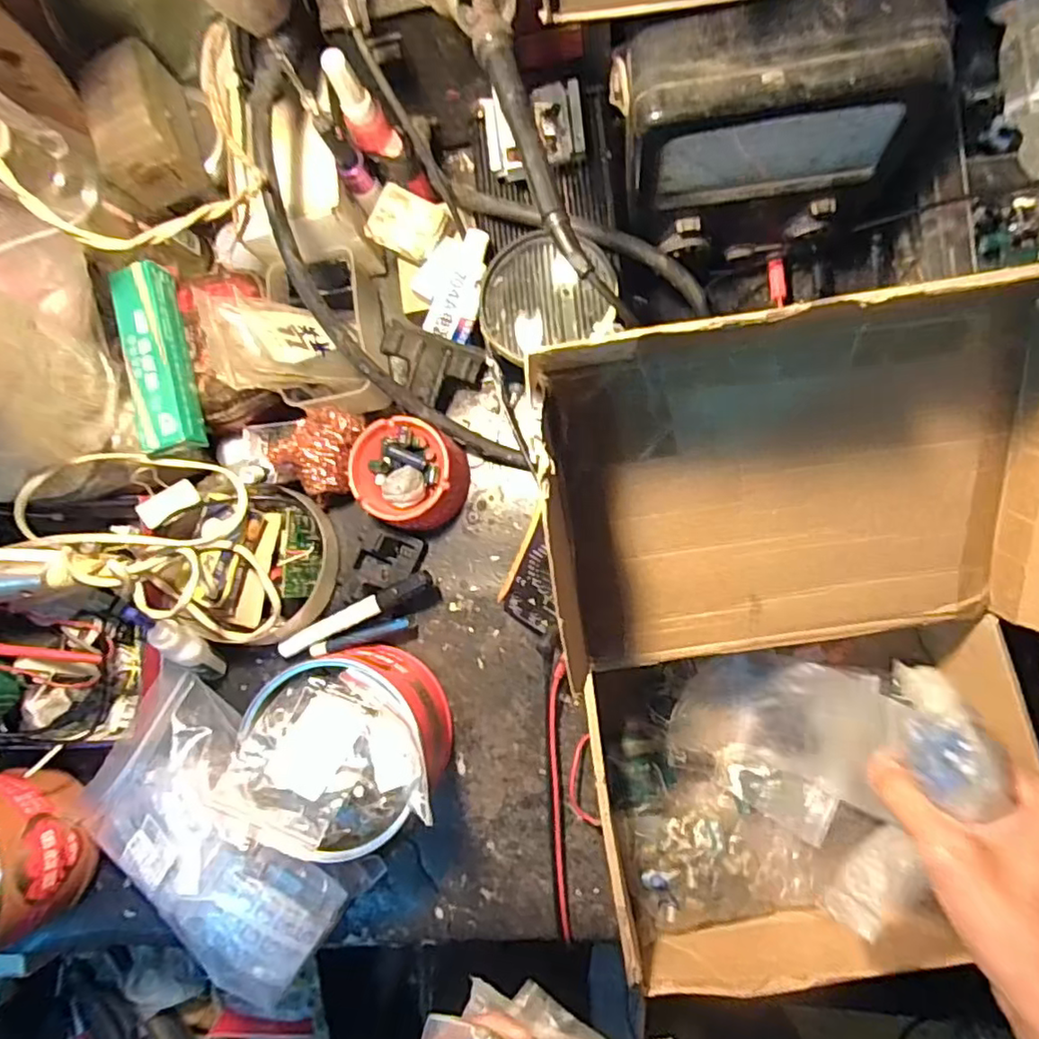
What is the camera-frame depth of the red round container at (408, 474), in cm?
48.1
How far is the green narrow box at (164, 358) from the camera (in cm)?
46.1
